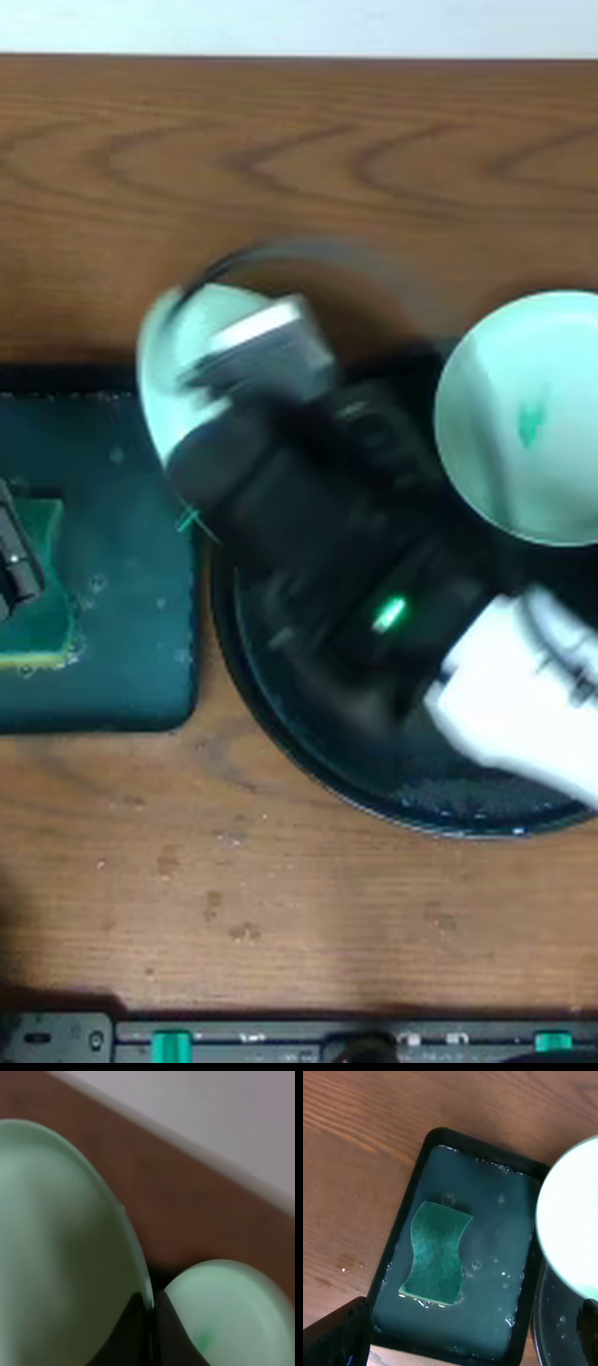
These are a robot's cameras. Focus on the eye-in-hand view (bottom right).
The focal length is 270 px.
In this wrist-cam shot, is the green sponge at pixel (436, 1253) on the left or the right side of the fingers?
My answer: left.
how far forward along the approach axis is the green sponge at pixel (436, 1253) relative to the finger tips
It's 0.197 m.
